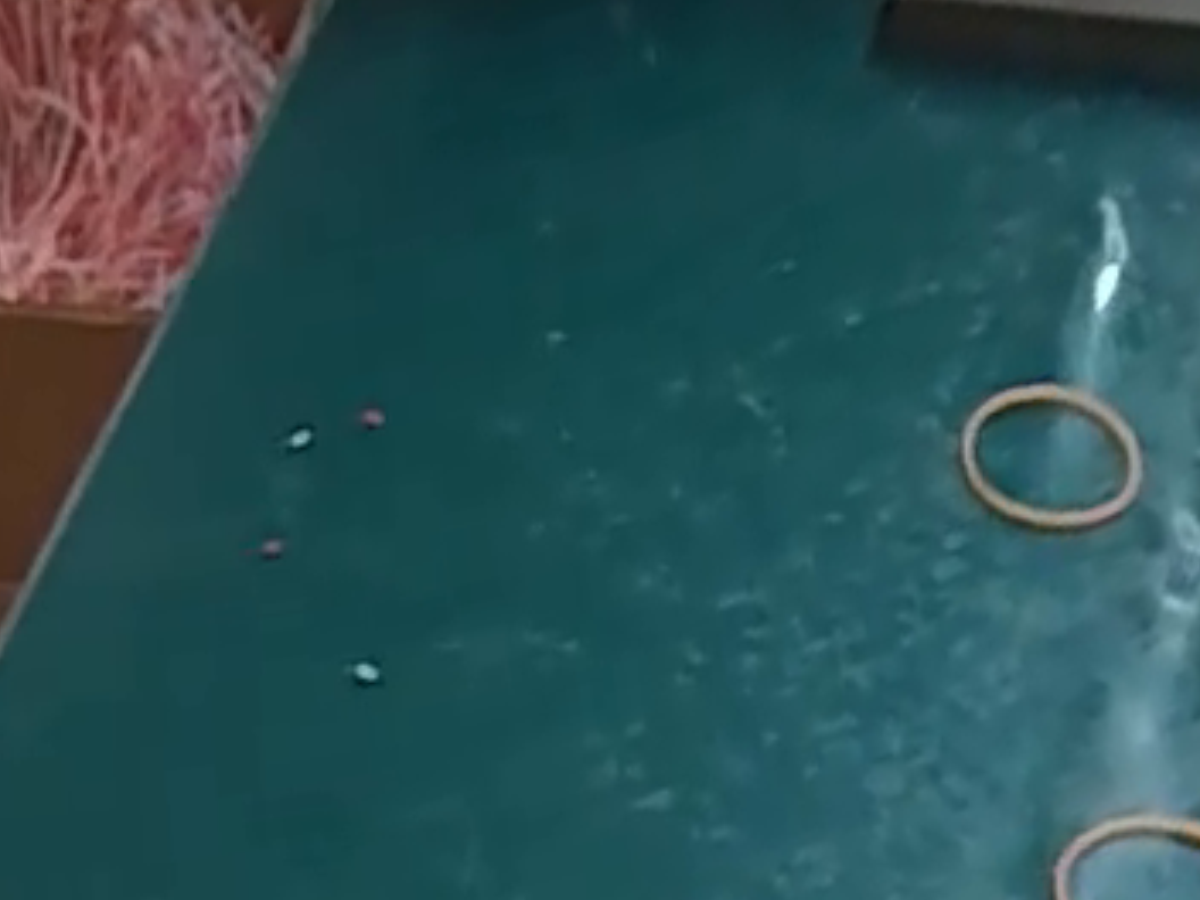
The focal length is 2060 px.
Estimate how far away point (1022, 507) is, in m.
0.343
